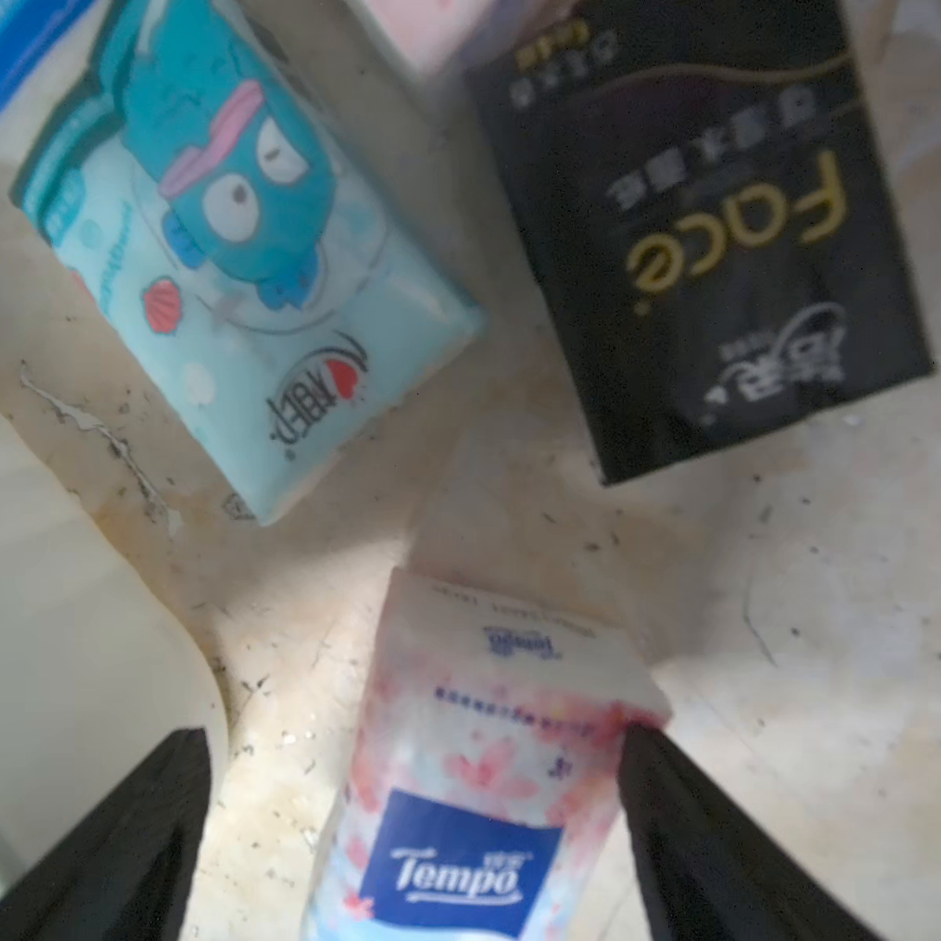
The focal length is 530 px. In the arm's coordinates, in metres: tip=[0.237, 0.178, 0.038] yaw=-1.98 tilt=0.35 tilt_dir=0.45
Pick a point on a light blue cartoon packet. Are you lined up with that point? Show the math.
Light blue cartoon packet: at (244, 269)
Where the gripper would land: (396, 762)
Offset right in the picture ≈ -0.024 m
Offset up in the picture ≈ 0.079 m
Picture right, in the arm's axes = (cos(yaw), sin(yaw)) = (cos(-1.98), sin(-1.98)) = (-0.398, -0.917)
Picture up, in the arm's axes = (-sin(yaw), cos(yaw)) = (0.917, -0.398)
Move = offset right × picture right + offset up × picture up = -0.024 × (-0.398, -0.917) + 0.079 × (0.917, -0.398) = (0.082, -0.009) m
New position = tip + move = (0.237, 0.178) + (0.082, -0.009) = (0.319, 0.169) m
Distance to move = √(0.082² + (-0.009)²) = 0.082 m
Lined up (within 0.02 m)? 0.082 ≥ 0.02, so no
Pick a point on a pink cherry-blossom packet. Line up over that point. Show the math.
Pink cherry-blossom packet: at (488, 734)
Where the gripper would land: (396, 762)
Offset right in the picture ≈ 0.017 m
Offset up in the picture ≈ 0.014 m
Picture right, in the arm's axes = (cos(yaw), sin(yaw)) = (cos(-1.98), sin(-1.98)) = (-0.398, -0.917)
Picture up, in the arm's axes = (-sin(yaw), cos(yaw)) = (0.917, -0.398)
Move = offset right × picture right + offset up × picture up = 0.017 × (-0.398, -0.917) + 0.014 × (0.917, -0.398) = (0.006, -0.021) m
New position = tip + move = (0.237, 0.178) + (0.006, -0.021) = (0.243, 0.157) m
Distance to move = √(0.006² + (-0.021)²) = 0.022 m
Already lined up (within 0.02 m)? 0.022 ≥ 0.02, so no
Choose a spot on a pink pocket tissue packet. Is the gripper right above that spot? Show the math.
Pink pocket tissue packet: at (473, 781)
Where the gripper would land: (396, 762)
Offset right in the picture ≈ 0.015 m
Offset up in the picture ≈ 0.006 m, after correcting for the viewing angle (in raw pixels, the point is below the landing spot)
Picture right, in the arm's axes = (cos(yaw), sin(yaw)) = (cos(-1.98), sin(-1.98)) = (-0.398, -0.917)
Picture up, in the arm's axes = (-sin(yaw), cos(yaw)) = (0.917, -0.398)
Move = offset right × picture right + offset up × picture up = 0.015 × (-0.398, -0.917) + 0.006 × (0.917, -0.398) = (0.000, -0.016) m
New position = tip + move = (0.237, 0.178) + (0.000, -0.016) = (0.237, 0.162) m
Distance to move = √(0.000² + (-0.016)²) = 0.016 m
Lined up (within 0.02 m)? 0.016 < 0.02, so yes
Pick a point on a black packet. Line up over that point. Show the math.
Black packet: at (709, 245)
Where the gripper would land: (396, 762)
Offset right in the picture ≈ 0.041 m
Offset up in the picture ≈ 0.081 m
Picture right, in the arm's axes = (cos(yaw), sin(yaw)) = (cos(-1.98), sin(-1.98)) = (-0.398, -0.917)
Picture up, in the arm's axes = (-sin(yaw), cos(yaw)) = (0.917, -0.398)
Move = offset right × picture right + offset up × picture up = 0.041 × (-0.398, -0.917) + 0.081 × (0.917, -0.398) = (0.058, -0.070) m
New position = tip + move = (0.237, 0.178) + (0.058, -0.070) = (0.295, 0.108) m
Distance to move = √(0.058² + (-0.070)²) = 0.091 m
Already lined up (within 0.02 m)? 0.091 ≥ 0.02, so no
